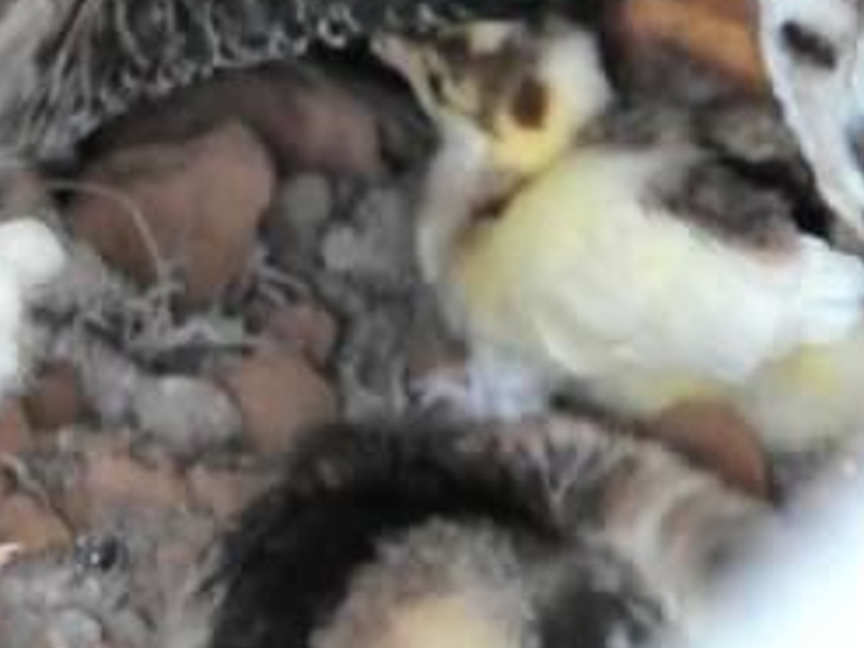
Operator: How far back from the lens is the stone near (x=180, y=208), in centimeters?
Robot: I'd estimate 69.7 centimeters.
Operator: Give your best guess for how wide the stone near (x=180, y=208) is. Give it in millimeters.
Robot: 35 millimeters, roughly.
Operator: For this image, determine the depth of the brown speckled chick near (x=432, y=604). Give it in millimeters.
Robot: It's roughly 631 millimeters from the lens.
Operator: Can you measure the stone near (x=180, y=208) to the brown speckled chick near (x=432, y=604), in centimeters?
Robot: Close to 9.9 centimeters.
